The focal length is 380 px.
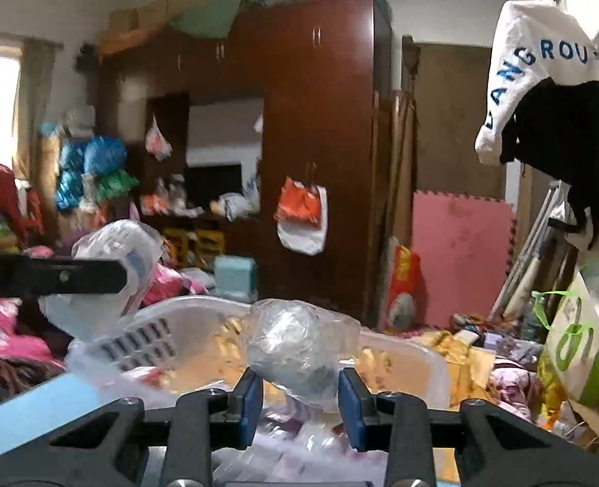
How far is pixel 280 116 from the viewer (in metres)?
2.523

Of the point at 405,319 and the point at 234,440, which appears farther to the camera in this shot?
the point at 405,319

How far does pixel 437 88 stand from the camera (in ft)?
8.376

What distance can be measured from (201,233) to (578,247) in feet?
8.230

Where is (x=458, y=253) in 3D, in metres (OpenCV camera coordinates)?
(1.109, 0.053, 2.542)

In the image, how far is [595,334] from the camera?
2.071 ft

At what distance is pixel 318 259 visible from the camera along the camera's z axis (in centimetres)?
252.8

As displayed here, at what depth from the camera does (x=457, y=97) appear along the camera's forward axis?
2.501 metres

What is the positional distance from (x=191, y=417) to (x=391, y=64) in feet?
9.628

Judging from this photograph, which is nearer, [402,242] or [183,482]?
[183,482]

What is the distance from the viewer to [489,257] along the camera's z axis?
245.7 cm

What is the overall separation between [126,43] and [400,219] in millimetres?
2908

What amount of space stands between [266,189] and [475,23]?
2.044 metres

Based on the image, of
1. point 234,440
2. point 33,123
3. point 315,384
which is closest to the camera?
point 234,440

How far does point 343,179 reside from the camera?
94.60 inches

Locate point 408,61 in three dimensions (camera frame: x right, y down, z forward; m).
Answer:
(0.808, -1.384, 2.598)

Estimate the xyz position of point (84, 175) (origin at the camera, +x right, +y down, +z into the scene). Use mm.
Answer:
(-1810, -617, 2883)

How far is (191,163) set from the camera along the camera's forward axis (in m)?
3.403

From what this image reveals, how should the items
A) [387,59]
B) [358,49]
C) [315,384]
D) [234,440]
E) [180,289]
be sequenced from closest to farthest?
[234,440], [315,384], [180,289], [358,49], [387,59]

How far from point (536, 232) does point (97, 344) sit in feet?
5.871

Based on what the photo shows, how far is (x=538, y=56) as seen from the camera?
0.919 m

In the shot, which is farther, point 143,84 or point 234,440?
point 143,84

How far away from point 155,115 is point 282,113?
4.169 feet
